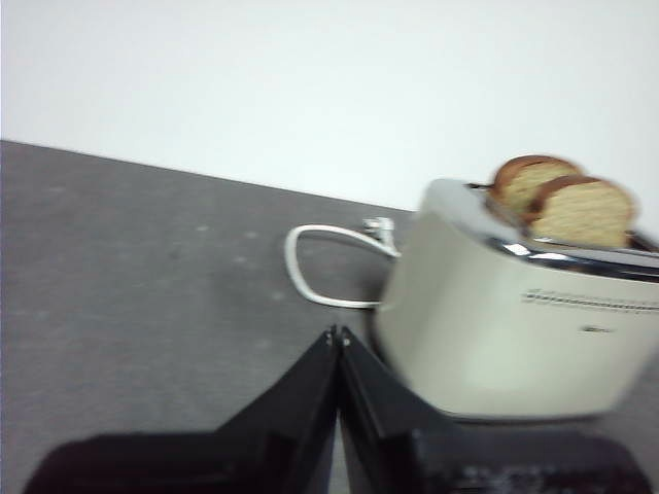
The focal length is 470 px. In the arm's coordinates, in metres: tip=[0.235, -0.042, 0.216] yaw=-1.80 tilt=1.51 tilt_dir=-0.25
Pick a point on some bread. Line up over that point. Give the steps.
Bread: at (581, 211)
Where the gripper would land: below the picture
Offset right in the picture ≈ 0.206 m
Offset up in the picture ≈ 0.249 m
Picture right, in the arm's axes = (cos(yaw), sin(yaw)) = (cos(-1.80), sin(-1.80)) = (-0.227, -0.974)
Picture up, in the arm's axes = (-sin(yaw), cos(yaw)) = (0.974, -0.227)
Move = offset right × picture right + offset up × picture up = 0.206 × (-0.227, -0.974) + 0.249 × (0.974, -0.227) = (0.196, -0.257) m
Goal = tip + move = (0.235, -0.042) + (0.196, -0.257) = (0.431, -0.299) m
Length of the move = √(0.196² + (-0.257)²) = 0.323 m
Lined up before moving (within 0.02 m)? 0.323 ≥ 0.02, so no
